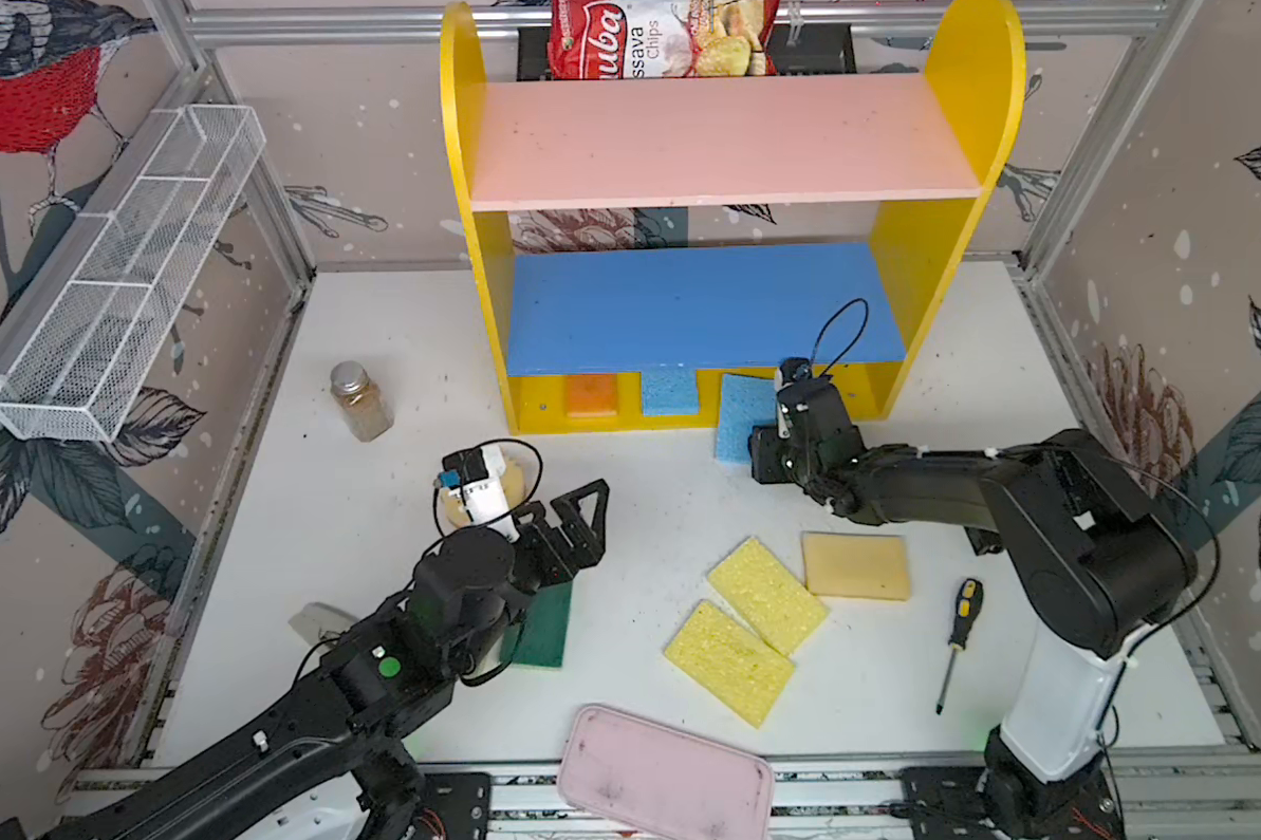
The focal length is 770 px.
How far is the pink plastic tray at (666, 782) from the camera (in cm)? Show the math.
Actual span ≈ 20.9 cm
Edge pixels: (560, 749), (771, 814)
Apparent span = √((771 - 560)² + (814 - 749)²) = 221 px
Distance = focal length · actual span / apparent span = 770 · 20.9 / 221 = 72.8 cm
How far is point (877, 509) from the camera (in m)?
0.712
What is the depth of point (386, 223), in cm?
121.9
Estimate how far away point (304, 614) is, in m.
0.859
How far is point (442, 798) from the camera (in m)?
0.757
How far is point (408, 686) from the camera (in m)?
0.564
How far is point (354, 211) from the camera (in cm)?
119.9
